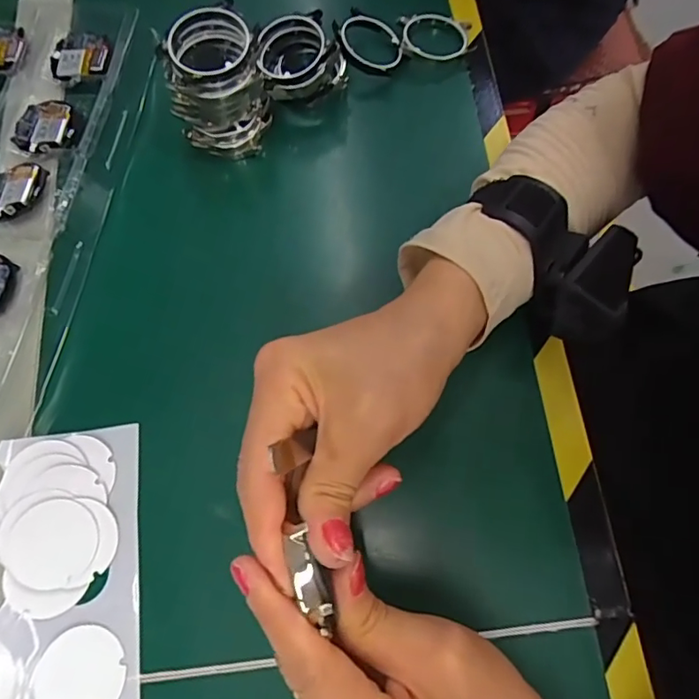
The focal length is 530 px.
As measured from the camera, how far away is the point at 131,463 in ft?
0.98

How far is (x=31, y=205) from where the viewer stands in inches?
13.11

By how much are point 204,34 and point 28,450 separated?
0.25 m

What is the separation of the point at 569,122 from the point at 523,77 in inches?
18.36

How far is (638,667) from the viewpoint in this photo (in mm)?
263

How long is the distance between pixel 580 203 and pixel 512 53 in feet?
1.53

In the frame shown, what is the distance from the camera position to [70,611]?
10.93 inches

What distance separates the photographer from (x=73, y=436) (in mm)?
294

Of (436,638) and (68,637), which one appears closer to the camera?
(436,638)

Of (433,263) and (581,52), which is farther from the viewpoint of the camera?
(581,52)

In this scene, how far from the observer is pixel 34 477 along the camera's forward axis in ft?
0.94

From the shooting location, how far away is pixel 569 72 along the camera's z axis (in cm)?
67.9

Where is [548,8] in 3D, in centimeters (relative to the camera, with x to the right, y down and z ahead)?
(22.5, -38.7, 56.3)

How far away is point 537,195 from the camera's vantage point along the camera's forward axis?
0.829 feet

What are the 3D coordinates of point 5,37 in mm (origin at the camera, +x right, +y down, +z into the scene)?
(-244, -223, 363)

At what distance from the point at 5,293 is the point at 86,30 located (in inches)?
8.11

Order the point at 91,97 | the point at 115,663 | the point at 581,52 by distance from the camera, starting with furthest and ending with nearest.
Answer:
the point at 581,52
the point at 91,97
the point at 115,663

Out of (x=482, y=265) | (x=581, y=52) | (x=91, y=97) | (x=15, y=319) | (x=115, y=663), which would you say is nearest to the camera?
(x=482, y=265)

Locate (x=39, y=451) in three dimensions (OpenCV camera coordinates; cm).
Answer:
(-16.2, 5.2, 29.0)

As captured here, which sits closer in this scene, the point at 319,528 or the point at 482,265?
the point at 319,528

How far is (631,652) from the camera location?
26.5 cm

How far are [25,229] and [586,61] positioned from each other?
2.264 ft

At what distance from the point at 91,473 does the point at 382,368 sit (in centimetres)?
18.4
